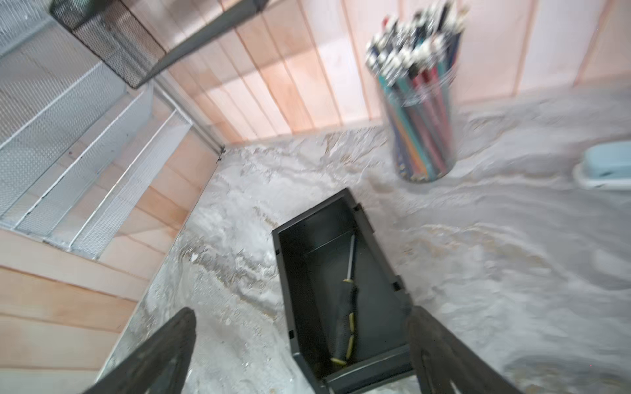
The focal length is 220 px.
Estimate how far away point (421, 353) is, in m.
0.085
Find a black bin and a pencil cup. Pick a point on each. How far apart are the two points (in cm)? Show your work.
Black bin: pixel (312, 240), depth ≈ 32.7 cm
Pencil cup: pixel (415, 100), depth ≈ 23.2 cm
Difference across the image ≈ 18.8 cm
Depth difference = 32.7 - 23.2 = 9.5 cm
Total distance = √(difference across the image² + depth difference²) = √(18.8² + 9.5²) = 21.1 cm
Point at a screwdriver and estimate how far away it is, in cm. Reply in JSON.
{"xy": [345, 323], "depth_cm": 25.8}
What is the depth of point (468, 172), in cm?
30.1
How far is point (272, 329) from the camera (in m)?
0.314
